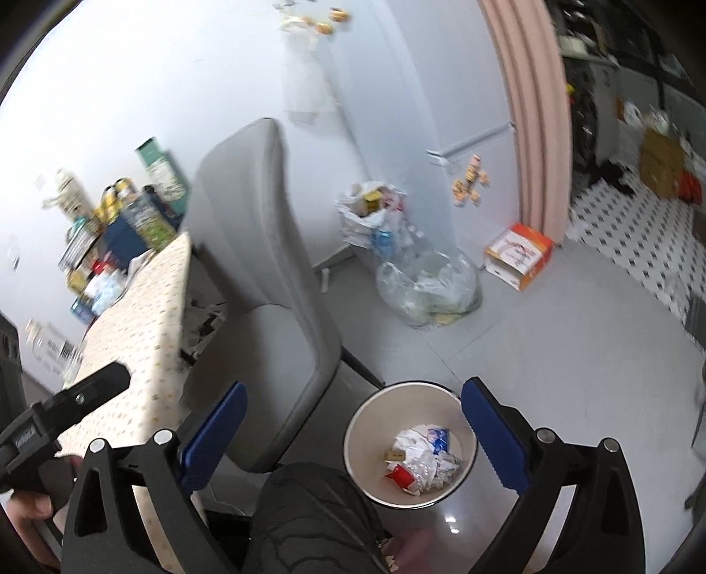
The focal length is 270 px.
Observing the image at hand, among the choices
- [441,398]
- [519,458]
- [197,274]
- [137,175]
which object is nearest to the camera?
[519,458]

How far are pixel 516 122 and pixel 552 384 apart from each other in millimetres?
952

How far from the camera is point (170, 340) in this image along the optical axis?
347 mm

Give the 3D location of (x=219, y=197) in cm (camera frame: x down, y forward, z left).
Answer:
(-26.4, 58.2, 33.3)

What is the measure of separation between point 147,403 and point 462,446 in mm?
644

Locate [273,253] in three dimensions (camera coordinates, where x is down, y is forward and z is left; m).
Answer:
(-0.076, 0.402, 0.123)

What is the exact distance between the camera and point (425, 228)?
3.507 ft

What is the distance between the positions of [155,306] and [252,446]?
1.132 feet

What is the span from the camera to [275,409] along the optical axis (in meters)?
0.53

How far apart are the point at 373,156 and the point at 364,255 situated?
46.0 cm

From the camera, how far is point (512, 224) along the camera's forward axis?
1.03 metres

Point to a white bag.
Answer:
(368, 212)

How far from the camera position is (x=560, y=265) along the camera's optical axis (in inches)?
36.99

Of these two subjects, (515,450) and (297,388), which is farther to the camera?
(297,388)

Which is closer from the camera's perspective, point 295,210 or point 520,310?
point 520,310

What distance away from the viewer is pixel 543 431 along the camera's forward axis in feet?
0.21

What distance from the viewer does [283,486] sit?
0.32 metres

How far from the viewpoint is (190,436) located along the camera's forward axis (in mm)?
67
